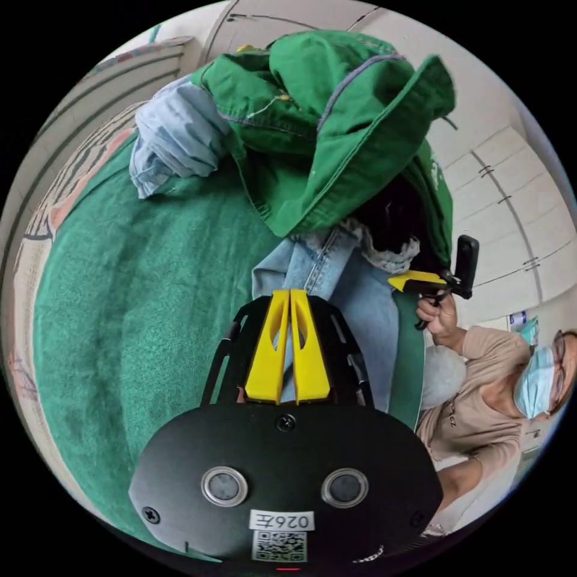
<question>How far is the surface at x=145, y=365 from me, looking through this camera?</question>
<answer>About 19 cm.</answer>
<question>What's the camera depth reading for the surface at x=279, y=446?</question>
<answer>The camera is 4 cm from the surface at x=279, y=446.</answer>
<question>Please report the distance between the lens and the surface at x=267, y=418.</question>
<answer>Estimated at 5 cm.</answer>
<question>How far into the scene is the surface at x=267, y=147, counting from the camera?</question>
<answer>Close to 21 cm.</answer>
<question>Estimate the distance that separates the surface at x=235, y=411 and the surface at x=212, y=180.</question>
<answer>About 40 cm, straight-line.</answer>
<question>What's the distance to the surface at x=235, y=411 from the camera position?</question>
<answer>Around 5 cm.</answer>
